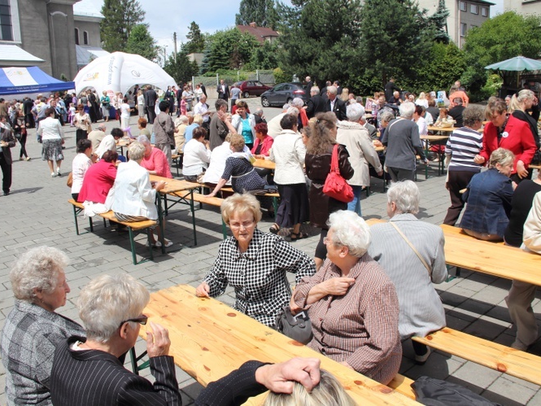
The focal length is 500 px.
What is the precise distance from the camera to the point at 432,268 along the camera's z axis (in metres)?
3.44

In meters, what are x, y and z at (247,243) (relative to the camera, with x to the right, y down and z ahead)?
(-0.16, 0.29, 3.51)

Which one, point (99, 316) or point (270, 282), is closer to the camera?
point (99, 316)

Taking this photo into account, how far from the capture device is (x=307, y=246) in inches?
268

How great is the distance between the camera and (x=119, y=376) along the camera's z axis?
197 cm

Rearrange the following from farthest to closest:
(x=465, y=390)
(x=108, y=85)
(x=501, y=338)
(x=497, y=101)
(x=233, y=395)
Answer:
1. (x=108, y=85)
2. (x=497, y=101)
3. (x=501, y=338)
4. (x=465, y=390)
5. (x=233, y=395)

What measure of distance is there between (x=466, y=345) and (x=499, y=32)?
116 feet

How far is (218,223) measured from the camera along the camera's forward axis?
814 cm

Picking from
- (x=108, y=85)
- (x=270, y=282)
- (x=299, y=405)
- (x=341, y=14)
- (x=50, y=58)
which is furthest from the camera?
(x=50, y=58)

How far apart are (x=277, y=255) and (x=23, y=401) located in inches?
69.0

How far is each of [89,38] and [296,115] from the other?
48.5 meters

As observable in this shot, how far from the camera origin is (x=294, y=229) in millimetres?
7107

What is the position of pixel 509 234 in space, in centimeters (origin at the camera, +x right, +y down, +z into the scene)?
(222, 29, 460)

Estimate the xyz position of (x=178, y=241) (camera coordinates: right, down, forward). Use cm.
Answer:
(-136, 57, 734)

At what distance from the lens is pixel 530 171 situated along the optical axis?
24.7 ft

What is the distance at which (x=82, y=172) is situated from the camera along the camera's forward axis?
7777 millimetres

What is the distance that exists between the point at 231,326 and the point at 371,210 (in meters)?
5.66

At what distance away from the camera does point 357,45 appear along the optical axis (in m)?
34.9

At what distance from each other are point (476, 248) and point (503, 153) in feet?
3.63

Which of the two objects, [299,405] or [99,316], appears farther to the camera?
[99,316]

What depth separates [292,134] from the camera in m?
6.82

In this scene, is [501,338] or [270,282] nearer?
[270,282]

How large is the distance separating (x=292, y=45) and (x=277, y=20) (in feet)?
10.9
